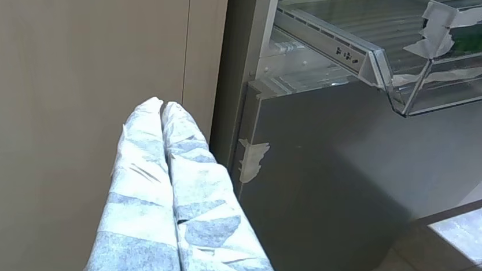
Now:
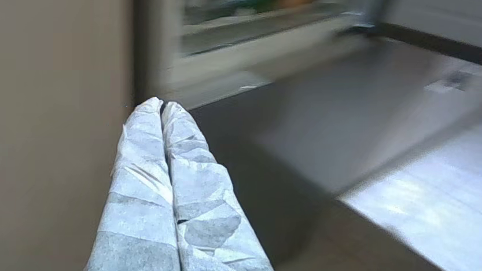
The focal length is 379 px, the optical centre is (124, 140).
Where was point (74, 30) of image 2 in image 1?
[178, 11]
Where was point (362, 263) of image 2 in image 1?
out of view
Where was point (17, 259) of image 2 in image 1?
[94, 217]
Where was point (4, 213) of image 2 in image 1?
[91, 172]
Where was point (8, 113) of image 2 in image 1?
[109, 81]
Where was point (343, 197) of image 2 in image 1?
[430, 222]
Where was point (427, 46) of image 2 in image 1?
out of view
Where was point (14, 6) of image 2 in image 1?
out of view
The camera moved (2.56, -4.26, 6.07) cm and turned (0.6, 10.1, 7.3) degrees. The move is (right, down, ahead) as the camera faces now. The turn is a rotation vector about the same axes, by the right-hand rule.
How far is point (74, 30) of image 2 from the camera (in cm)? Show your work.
In image 1: (178, 11)
Lens distortion: small
Without the rotation = (178, 11) rotated by (-0.6, -10.1, -7.3) degrees = (95, 15)
Disparity in x = 95 - 74 = 21 px
Pixels from centre = 95 - 124 = -29 px
Depth = (focal length * move right - pixels from centre * move ahead) / disparity = (379 * 2.56 - (-29) * 6.07) / 21 = (970.24 - (-176.03)) / 21 = 1146.27 / 21 = 54.6 cm
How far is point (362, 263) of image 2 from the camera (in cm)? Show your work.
In image 1: out of view, so can't triangulate
Depth by eye ~ 129.1 cm
